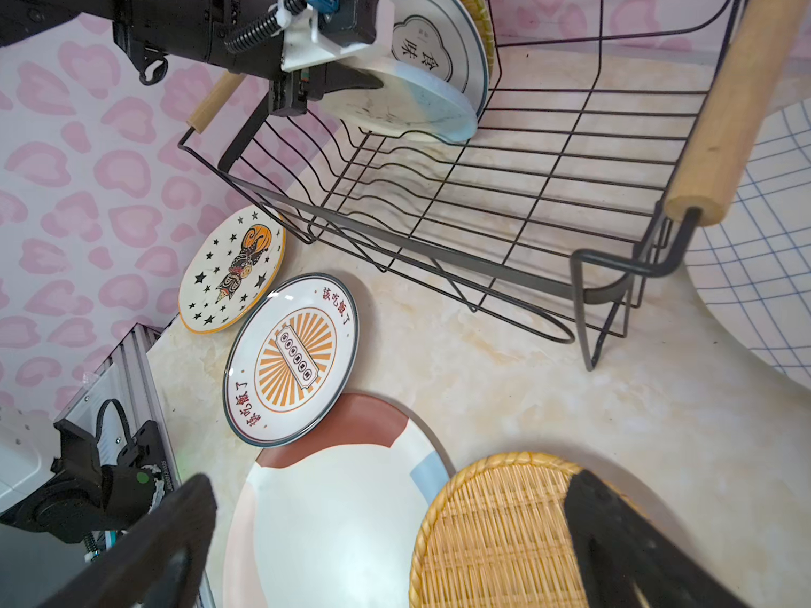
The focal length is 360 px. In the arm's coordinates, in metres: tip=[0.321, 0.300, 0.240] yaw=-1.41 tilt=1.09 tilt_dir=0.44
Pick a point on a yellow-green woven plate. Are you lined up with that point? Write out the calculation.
Yellow-green woven plate: pixel (486, 22)
Going straight down, the gripper lands at: (524, 514)
Gap right in the picture ≈ 0.063 m, ignoring height (the point only appears left of the landing spot because of the viewpoint)
Gap up in the picture ≈ 0.407 m
Picture right, in the arm's axes = (cos(yaw), sin(yaw)) = (cos(-1.41), sin(-1.41)) = (0.160, -0.987)
Picture up, in the arm's axes = (-sin(yaw), cos(yaw)) = (0.987, 0.160)
Move = gap right × picture right + gap up × picture up = 0.063 × (0.160, -0.987) + 0.407 × (0.987, 0.160) = (0.412, 0.003) m
New position = tip + move = (0.321, 0.300) + (0.412, 0.003) = (0.733, 0.303) m
Length of the move = √(0.412² + 0.003²) = 0.412 m
Lined up (within 0.02 m)? 0.412 ≥ 0.02, so no
